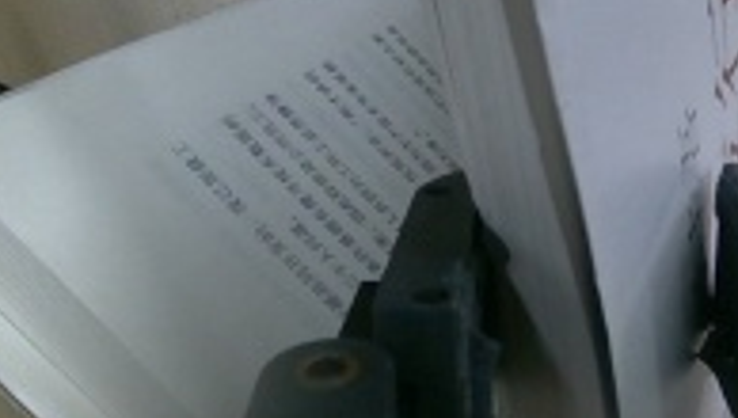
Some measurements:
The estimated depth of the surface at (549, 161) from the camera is 79 mm.
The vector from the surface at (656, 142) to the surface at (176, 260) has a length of 90 mm.
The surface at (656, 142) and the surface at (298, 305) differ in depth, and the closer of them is the surface at (656, 142).
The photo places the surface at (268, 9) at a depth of 184 mm.
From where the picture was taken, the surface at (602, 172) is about 81 mm away.
